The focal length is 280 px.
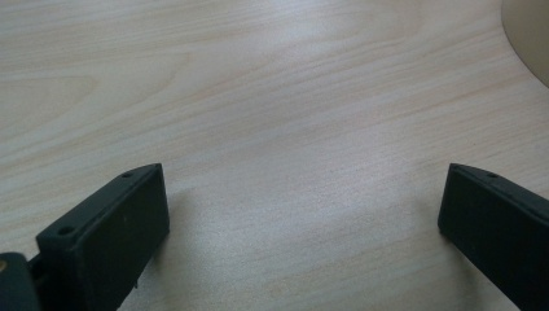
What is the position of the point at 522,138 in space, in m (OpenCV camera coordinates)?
(0.114, -0.008, 0.129)

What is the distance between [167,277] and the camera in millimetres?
103

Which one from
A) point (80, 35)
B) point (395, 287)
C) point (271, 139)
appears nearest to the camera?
point (395, 287)

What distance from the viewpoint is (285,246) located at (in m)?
0.11

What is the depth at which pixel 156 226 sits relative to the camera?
0.268 ft

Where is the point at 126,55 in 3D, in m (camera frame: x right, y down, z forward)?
(-0.075, -0.051, 0.142)

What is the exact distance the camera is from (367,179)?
0.12 m

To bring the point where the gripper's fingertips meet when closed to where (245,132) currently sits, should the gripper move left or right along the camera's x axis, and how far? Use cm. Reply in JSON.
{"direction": "left", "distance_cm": 2.3}

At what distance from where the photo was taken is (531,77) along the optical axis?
14.3cm

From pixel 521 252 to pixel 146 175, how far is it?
9.5 cm

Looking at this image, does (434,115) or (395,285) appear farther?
(434,115)

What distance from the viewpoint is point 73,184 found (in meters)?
0.12

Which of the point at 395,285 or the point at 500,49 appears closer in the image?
the point at 395,285

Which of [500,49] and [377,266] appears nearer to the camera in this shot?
[377,266]

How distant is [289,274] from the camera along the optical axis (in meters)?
0.10

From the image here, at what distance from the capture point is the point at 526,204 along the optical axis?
0.06 metres

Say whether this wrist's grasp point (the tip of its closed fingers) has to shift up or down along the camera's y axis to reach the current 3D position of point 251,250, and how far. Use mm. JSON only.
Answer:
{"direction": "down", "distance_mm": 29}

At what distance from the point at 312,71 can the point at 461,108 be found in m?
0.07

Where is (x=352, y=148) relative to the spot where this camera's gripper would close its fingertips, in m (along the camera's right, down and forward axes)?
(0.025, -0.011, 0.011)

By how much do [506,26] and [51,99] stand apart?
0.783 feet

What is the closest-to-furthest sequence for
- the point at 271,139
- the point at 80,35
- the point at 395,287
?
the point at 395,287 → the point at 271,139 → the point at 80,35

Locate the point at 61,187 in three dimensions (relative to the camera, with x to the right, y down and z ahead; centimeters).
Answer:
(-8.7, 1.3, 11.4)

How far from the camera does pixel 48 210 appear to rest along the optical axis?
0.362 feet

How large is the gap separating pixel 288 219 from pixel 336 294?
32 mm

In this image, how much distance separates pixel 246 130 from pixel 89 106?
74 mm

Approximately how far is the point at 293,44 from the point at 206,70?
47 millimetres

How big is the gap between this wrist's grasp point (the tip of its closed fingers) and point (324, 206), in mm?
17
